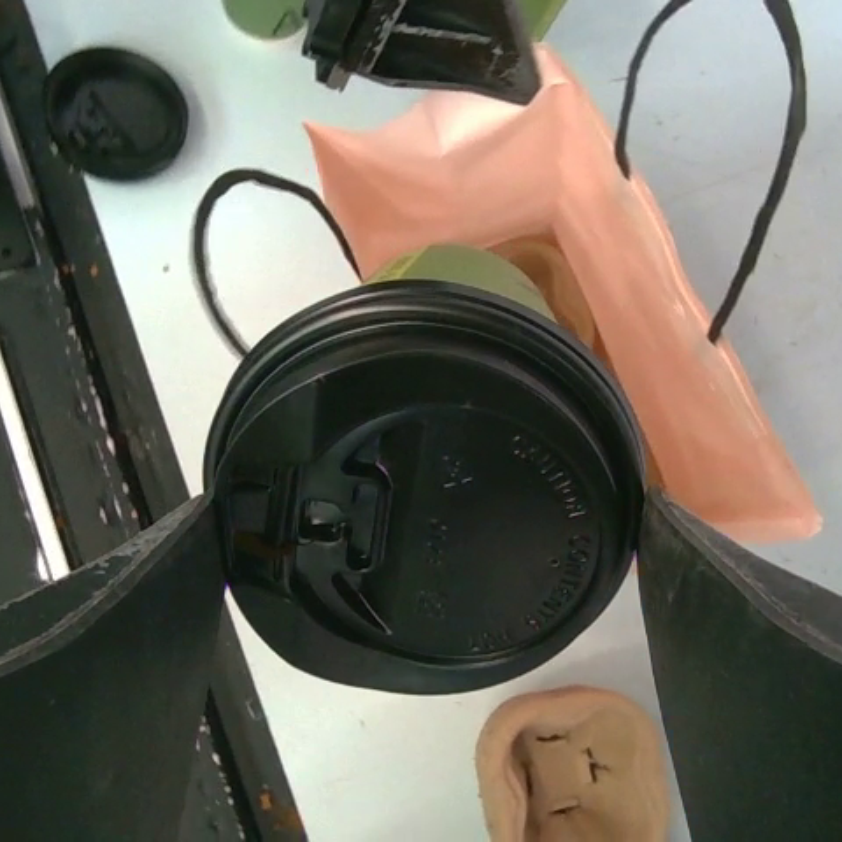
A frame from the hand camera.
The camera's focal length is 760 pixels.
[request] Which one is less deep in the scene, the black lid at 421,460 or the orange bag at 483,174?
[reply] black lid
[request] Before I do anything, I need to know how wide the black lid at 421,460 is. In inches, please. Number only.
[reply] 3.1
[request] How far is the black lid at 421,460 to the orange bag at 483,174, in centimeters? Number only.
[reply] 26.9
